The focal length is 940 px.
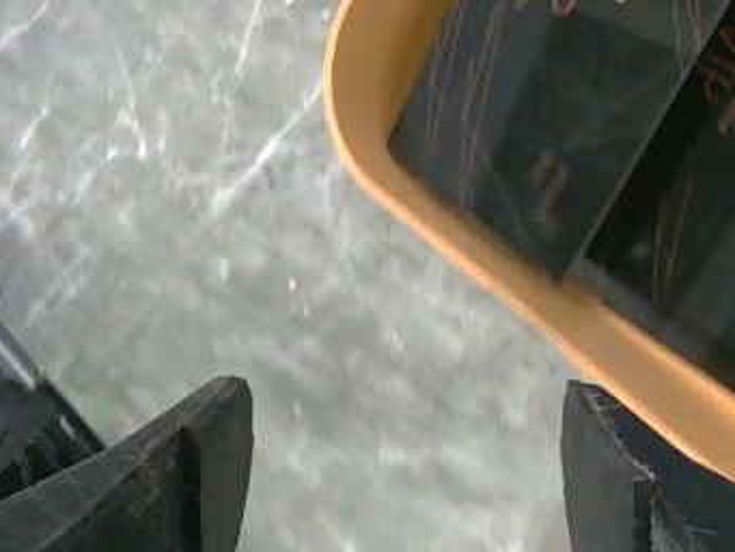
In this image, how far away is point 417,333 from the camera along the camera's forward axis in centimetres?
30.3

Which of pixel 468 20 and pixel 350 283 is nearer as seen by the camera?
pixel 468 20

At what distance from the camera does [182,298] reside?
1.217 ft

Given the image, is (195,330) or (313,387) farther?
(195,330)

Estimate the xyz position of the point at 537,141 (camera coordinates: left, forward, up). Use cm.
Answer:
(-4.5, 24.2, 3.5)

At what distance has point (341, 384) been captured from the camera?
0.323 m

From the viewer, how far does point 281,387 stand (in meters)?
0.340

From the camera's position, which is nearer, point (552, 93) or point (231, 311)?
point (552, 93)

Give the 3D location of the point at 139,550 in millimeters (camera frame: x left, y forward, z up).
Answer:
(23, 96, -28)

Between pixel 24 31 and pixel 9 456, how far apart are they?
0.313 meters

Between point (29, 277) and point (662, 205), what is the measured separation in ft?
0.979

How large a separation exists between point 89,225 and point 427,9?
19.8 centimetres

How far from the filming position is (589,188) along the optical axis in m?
0.234

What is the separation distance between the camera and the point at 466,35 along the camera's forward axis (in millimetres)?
255

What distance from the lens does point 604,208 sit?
0.760ft

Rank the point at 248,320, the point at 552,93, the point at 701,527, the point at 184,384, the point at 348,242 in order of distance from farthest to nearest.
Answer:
the point at 184,384, the point at 248,320, the point at 348,242, the point at 552,93, the point at 701,527

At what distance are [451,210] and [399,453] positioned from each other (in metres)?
0.092

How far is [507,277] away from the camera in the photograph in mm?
241

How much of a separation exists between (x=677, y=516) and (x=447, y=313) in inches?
8.29

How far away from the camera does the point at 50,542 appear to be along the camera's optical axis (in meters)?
0.086

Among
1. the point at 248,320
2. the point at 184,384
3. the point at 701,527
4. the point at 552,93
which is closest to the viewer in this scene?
the point at 701,527

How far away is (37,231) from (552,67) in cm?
27.2

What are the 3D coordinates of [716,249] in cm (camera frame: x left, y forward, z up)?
(-9.0, 23.3, 0.7)
